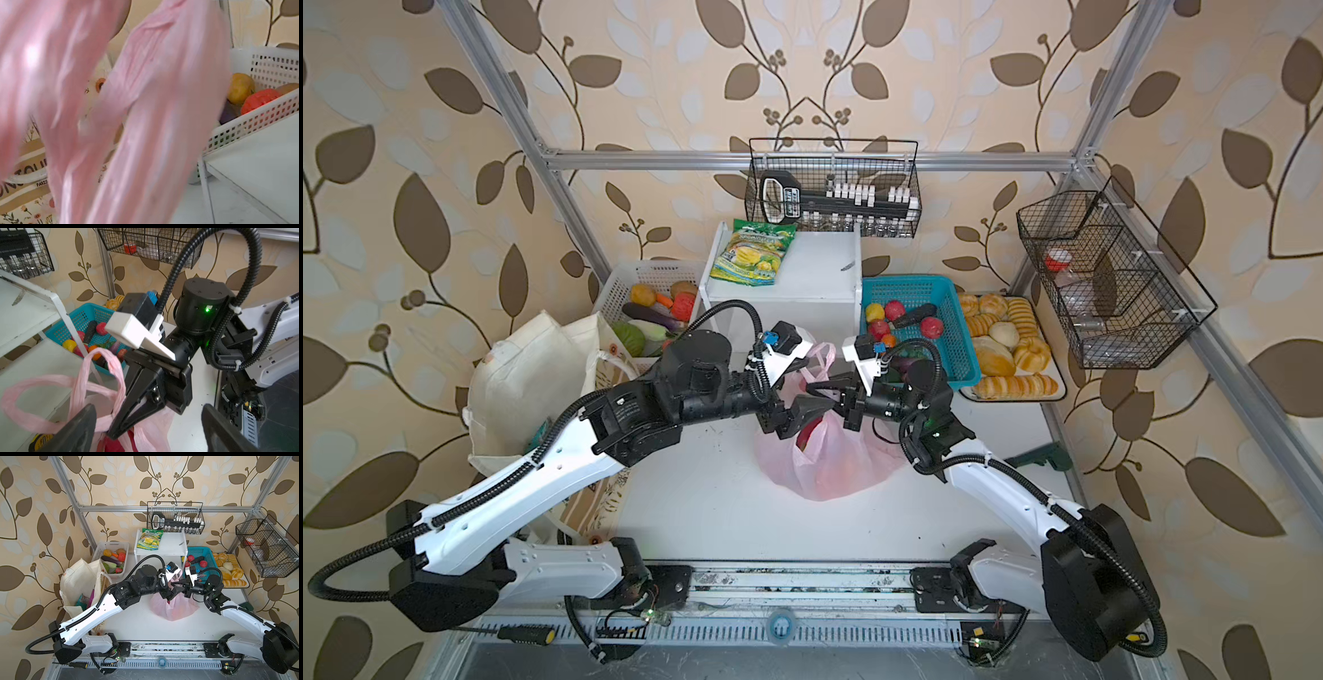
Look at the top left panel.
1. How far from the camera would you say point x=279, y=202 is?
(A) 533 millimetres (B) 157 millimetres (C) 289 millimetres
C
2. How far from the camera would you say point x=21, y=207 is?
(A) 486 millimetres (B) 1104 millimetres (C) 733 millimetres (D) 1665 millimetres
A
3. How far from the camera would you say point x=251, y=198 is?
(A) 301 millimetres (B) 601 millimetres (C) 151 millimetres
A
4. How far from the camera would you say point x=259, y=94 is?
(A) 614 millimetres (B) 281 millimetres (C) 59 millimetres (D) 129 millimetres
A
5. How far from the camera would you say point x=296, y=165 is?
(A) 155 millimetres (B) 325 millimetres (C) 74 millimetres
B
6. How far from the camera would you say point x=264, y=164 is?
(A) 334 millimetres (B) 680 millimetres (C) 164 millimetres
A
